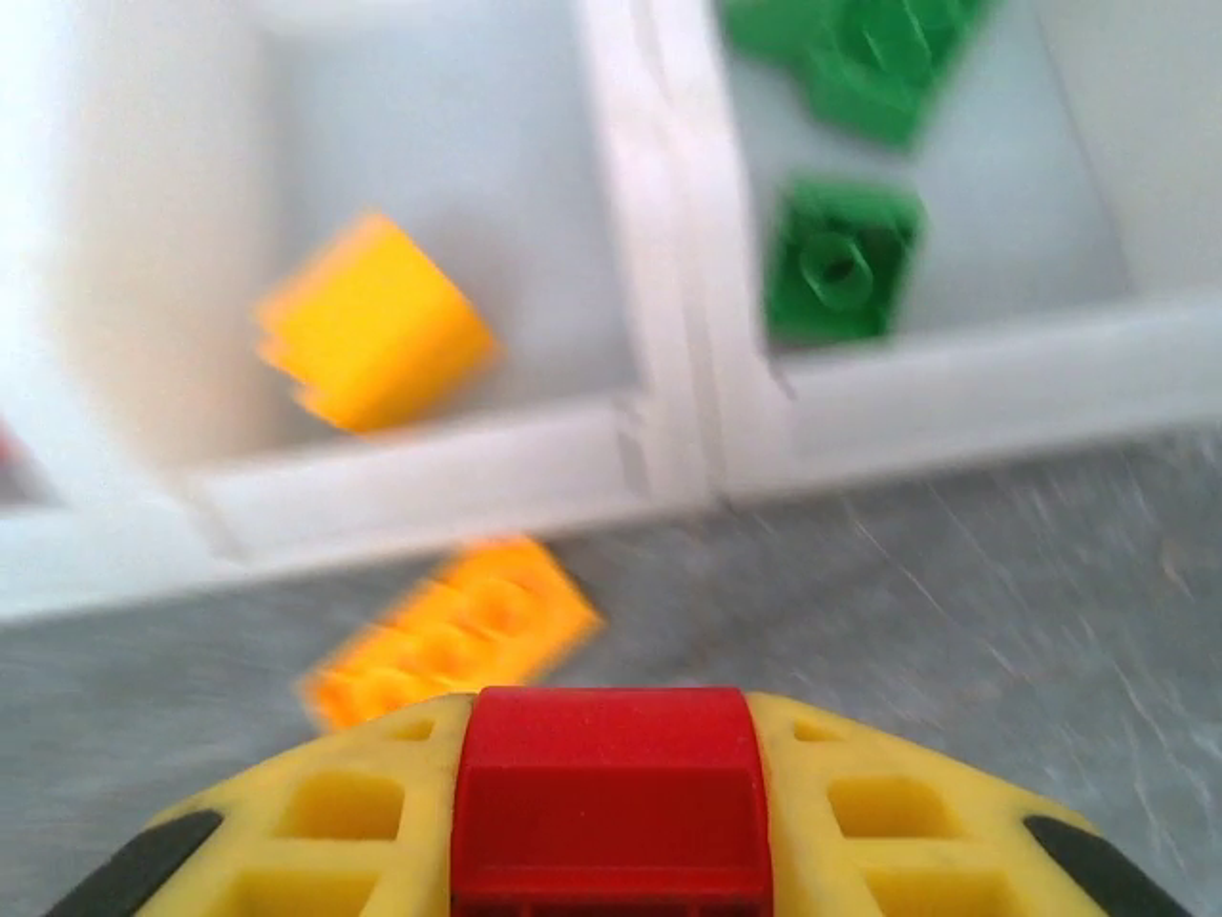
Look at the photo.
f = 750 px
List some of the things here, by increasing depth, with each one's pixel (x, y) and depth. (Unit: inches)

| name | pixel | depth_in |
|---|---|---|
| white plastic bin | [83, 524] | 6.0 |
| orange toy brick | [371, 333] | 6.6 |
| green toy brick | [841, 256] | 6.7 |
| orange toy brick | [501, 614] | 6.8 |
| green toy brick | [879, 69] | 7.2 |
| white plastic bin | [1066, 289] | 7.2 |
| white plastic bin | [209, 146] | 7.3 |

